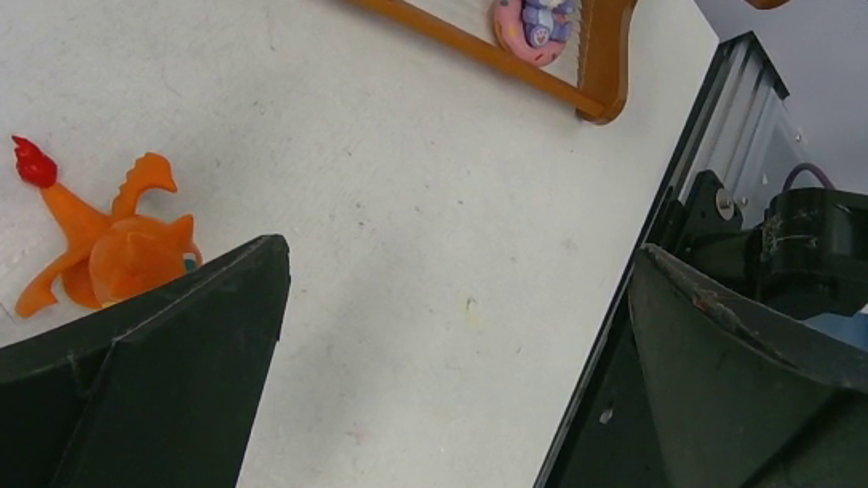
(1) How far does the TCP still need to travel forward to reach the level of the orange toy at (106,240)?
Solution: 47 millimetres along the approach axis.
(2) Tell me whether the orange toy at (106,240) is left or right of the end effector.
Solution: left
